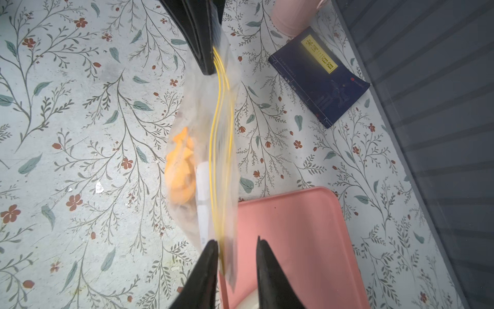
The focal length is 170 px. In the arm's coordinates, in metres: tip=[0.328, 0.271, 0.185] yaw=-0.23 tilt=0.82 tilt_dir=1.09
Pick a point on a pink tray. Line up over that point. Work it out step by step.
Pink tray: at (297, 219)
Going straight down, the gripper lands at: (209, 228)
Error right in the picture ~ 0.142 m
Error up in the picture ~ 0.012 m
Picture right, in the arm's axes = (cos(yaw), sin(yaw)) = (cos(-0.23), sin(-0.23)) = (0.974, -0.228)
Picture up, in the arm's axes = (-sin(yaw), cos(yaw)) = (0.228, 0.974)
Move = error right * picture right + error up * picture up = 0.142 * (0.974, -0.228) + 0.012 * (0.228, 0.974) = (0.141, -0.021) m
Goal = tip + move = (0.328, 0.271) + (0.141, -0.021) = (0.469, 0.250) m
Distance to move = sqrt(0.141**2 + (-0.021)**2) = 0.143 m
Lined up to begin with (within 0.02 m)? 0.143 >= 0.02, so no
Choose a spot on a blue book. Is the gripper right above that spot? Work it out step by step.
Blue book: at (326, 86)
Going straight down, the gripper lands at: (209, 228)
Error right in the picture ~ 0.220 m
Error up in the picture ~ 0.252 m
Picture right, in the arm's axes = (cos(yaw), sin(yaw)) = (cos(-0.23), sin(-0.23)) = (0.974, -0.228)
Picture up, in the arm's axes = (-sin(yaw), cos(yaw)) = (0.228, 0.974)
Move = error right * picture right + error up * picture up = 0.220 * (0.974, -0.228) + 0.252 * (0.228, 0.974) = (0.272, 0.195) m
Goal = tip + move = (0.328, 0.271) + (0.272, 0.195) = (0.600, 0.466) m
Distance to move = sqrt(0.272**2 + 0.195**2) = 0.335 m
Lined up (within 0.02 m)? 0.335 >= 0.02, so no
